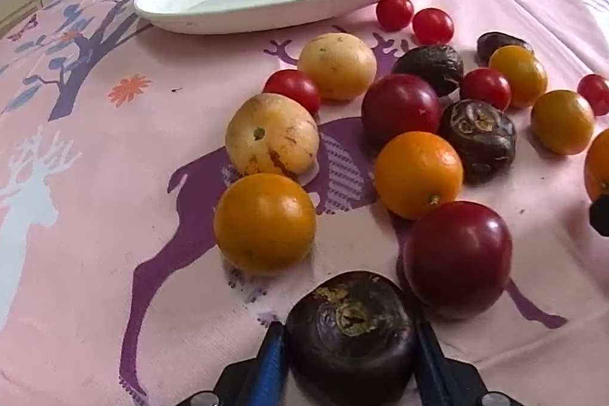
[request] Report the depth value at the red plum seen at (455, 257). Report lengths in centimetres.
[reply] approximately 11.1 centimetres
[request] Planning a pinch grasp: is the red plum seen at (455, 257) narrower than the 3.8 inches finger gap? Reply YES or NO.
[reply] YES
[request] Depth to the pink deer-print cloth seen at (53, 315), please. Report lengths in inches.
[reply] approximately 4.9 inches
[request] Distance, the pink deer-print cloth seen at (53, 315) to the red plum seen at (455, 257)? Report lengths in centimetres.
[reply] approximately 17.0 centimetres
